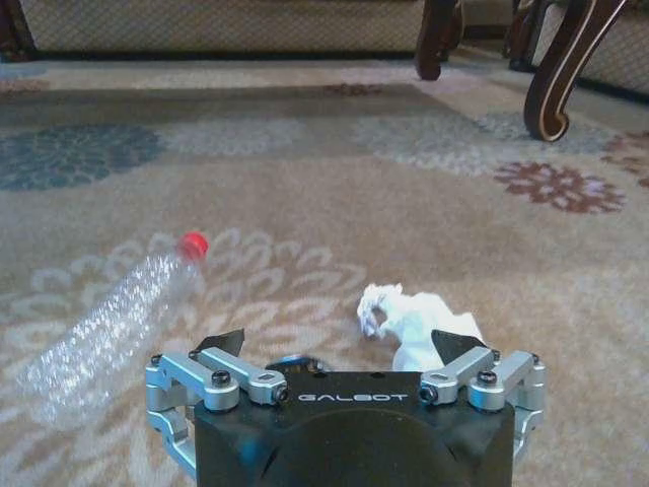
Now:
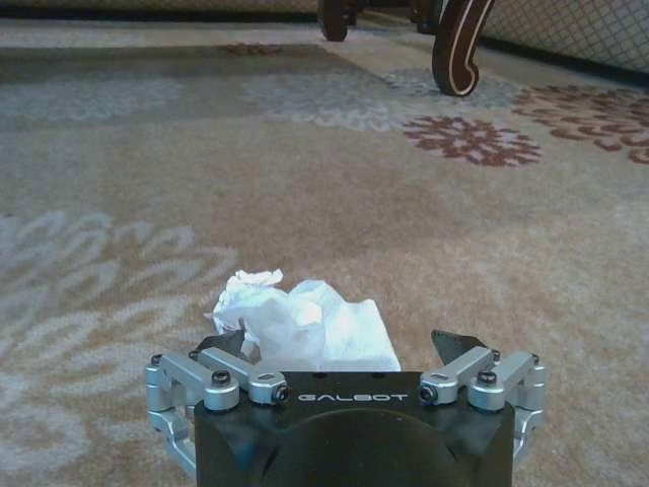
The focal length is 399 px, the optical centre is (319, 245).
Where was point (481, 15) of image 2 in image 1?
[575, 71]
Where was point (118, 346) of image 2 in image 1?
[294, 326]
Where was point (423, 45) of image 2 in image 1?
[514, 84]
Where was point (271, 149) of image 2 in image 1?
[382, 187]
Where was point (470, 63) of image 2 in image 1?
[561, 112]
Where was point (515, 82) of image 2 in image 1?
[608, 127]
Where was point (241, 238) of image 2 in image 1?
[367, 260]
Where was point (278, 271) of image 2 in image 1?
[398, 285]
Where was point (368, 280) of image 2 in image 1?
[465, 299]
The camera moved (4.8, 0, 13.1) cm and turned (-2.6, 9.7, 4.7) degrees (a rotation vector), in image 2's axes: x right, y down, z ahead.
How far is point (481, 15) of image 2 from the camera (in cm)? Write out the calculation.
In image 1: (575, 71)
Lens distortion: small
With the camera's turn undone = (575, 71) rotated by (2.6, -9.7, -4.7) degrees = (478, 48)
Parallax in y = 48 - 15 = 33 px
Pixels from centre = 48 - 245 = -197 px
Depth = (focal length · move down - pixels from centre · move ahead) / parallax = (399 · 0 - (-197) · 13.1) / 33 = (0 - (-2580.7)) / 33 = 2580.7 / 33 = 78.2 cm
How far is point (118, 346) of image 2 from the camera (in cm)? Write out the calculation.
In image 1: (294, 326)
Lens distortion: small
With the camera's turn undone = (294, 326) rotated by (2.6, -9.7, -4.7) degrees = (232, 314)
Parallax in x = 232 - 118 = 114 px
Pixels from centre = 232 - 319 = -87 px
Depth = (focal length · move right - pixels from centre · move ahead) / parallax = (399 · 4.8 - (-87) · 13.1) / 114 = (1915.2 - (-1139.7)) / 114 = 3054.9 / 114 = 26.8 cm
